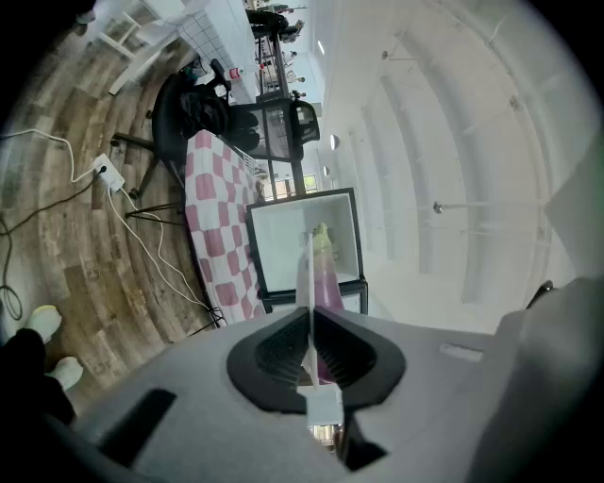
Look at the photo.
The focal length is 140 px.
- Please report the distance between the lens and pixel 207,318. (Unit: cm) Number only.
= 107
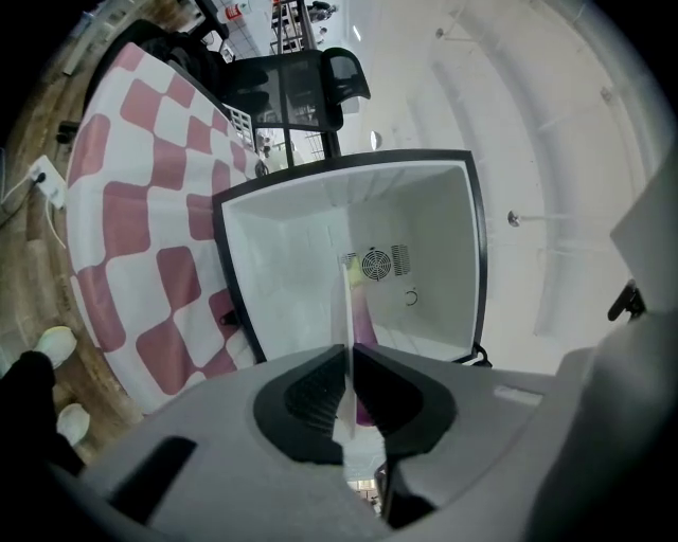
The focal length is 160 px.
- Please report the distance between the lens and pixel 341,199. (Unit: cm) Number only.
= 36
